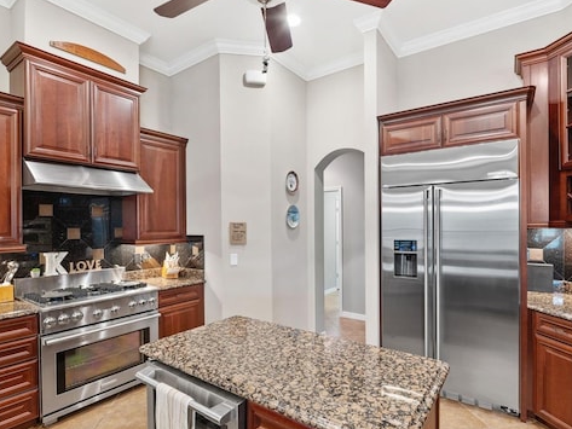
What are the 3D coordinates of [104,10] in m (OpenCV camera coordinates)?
(-1.64, -1.85, 3.18)

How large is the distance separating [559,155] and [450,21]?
1.61 metres

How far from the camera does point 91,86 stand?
119 inches

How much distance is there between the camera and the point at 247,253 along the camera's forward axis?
3670mm

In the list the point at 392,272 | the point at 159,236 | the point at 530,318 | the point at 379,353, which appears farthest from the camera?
the point at 159,236

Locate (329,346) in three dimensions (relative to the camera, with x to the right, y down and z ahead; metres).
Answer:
(0.22, 0.66, 1.66)

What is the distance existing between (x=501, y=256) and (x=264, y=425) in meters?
2.31

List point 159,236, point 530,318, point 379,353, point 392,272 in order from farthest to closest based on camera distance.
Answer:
point 159,236, point 392,272, point 530,318, point 379,353

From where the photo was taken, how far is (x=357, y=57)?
395 cm

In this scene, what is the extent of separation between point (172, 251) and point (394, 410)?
3.40 meters

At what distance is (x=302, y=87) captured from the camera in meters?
4.36

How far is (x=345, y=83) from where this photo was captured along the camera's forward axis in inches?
162

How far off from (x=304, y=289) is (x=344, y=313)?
1.88 meters

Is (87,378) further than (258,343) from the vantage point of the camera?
Yes

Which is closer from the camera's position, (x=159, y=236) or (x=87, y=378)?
(x=87, y=378)

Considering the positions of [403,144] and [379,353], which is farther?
[403,144]

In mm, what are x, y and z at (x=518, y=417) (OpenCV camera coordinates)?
(1831, 1603, 2554)

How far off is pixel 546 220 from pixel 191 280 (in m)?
3.32

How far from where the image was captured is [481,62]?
327 cm

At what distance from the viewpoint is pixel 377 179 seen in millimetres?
3221

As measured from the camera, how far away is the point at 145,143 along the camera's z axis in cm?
360

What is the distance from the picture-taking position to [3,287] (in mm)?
2689

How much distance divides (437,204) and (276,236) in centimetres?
173
